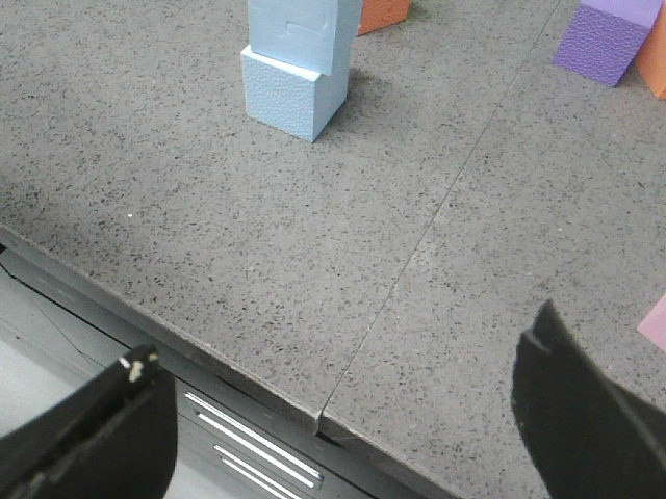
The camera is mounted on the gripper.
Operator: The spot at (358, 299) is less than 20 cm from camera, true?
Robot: nope
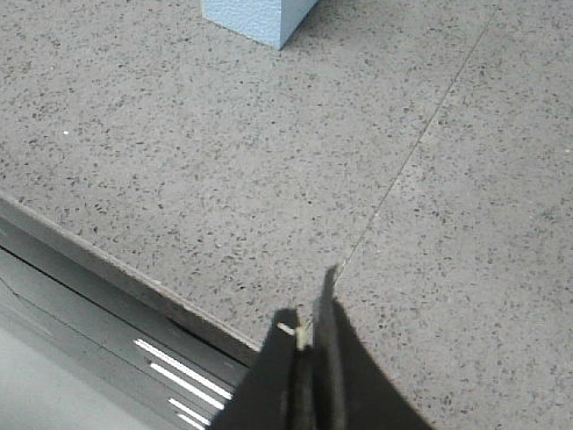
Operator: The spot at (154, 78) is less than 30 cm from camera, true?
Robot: nope
